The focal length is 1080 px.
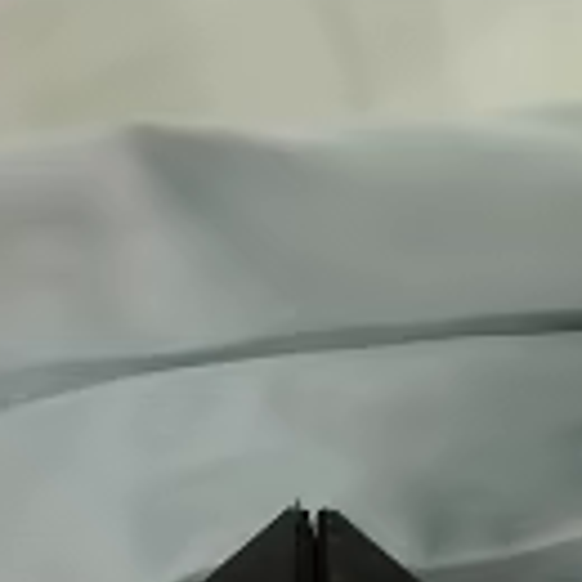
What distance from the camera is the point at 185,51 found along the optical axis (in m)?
0.25

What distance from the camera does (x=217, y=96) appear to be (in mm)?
257

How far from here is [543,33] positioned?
0.32m

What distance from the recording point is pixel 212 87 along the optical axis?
10.09 inches

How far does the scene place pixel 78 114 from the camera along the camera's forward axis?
0.24 meters

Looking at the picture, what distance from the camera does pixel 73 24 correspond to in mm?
234

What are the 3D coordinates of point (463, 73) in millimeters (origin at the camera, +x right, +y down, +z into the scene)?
(47, -59, 300)

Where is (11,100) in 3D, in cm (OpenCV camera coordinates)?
(-5.7, -3.9, 22.6)

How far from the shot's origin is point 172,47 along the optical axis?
0.25m

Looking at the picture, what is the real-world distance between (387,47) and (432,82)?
0.056 ft

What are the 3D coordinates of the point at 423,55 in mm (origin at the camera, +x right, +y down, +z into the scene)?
(35, -62, 292)

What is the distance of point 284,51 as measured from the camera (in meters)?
0.27

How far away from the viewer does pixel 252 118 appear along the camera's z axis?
0.26 metres
